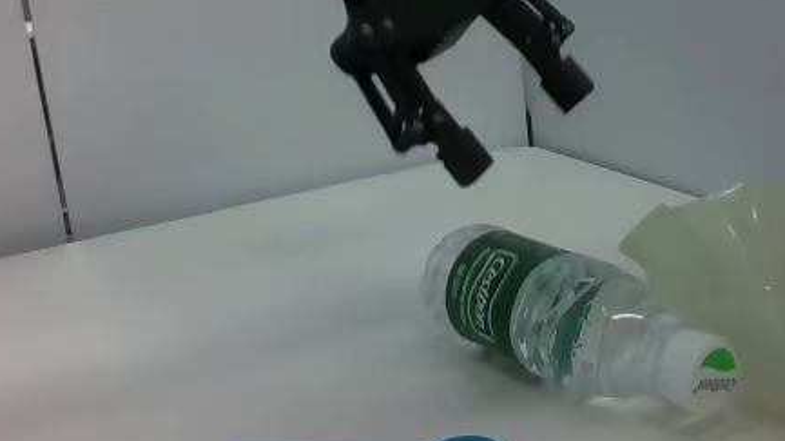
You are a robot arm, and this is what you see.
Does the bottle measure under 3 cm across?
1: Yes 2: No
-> 2
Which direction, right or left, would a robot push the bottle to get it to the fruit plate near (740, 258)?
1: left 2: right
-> 2
